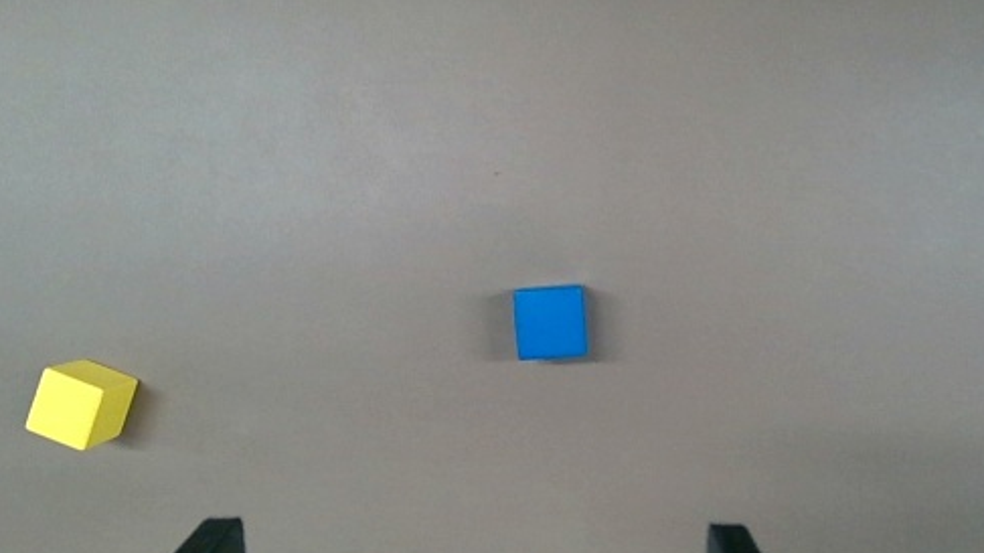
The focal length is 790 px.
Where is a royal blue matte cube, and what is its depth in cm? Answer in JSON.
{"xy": [551, 321], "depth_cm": 55.6}
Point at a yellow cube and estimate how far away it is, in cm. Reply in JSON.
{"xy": [82, 396], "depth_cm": 58.0}
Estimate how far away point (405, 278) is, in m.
0.613
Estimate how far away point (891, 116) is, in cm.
58.7
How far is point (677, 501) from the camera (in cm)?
60.2
